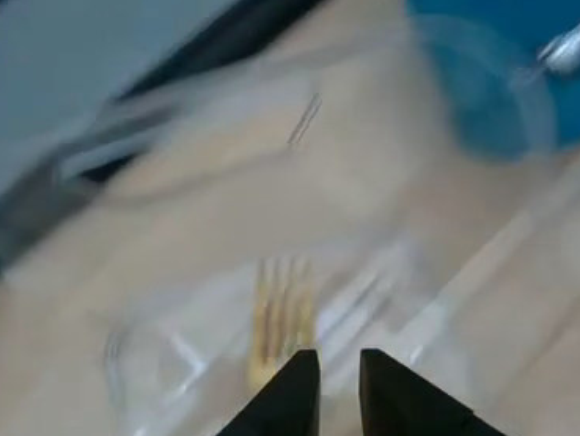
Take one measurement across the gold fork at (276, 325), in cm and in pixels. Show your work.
True size: about 2.7 cm
Edges: (252, 324), (315, 327)
Apparent size = sqrt((315 - 252)^2 + (327 - 324)^2) = 63 px
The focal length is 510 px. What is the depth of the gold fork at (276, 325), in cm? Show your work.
Depth = focal length * true size / apparent size = 510 * 2.7 / 63 = 21.9 cm
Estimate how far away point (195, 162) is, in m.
0.242
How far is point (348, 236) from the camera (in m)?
0.227
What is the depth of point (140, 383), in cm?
21.5
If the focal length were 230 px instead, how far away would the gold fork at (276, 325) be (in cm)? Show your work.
Depth = focal length * true size / apparent size = 230 * 2.7 / 63 = 9.9 cm
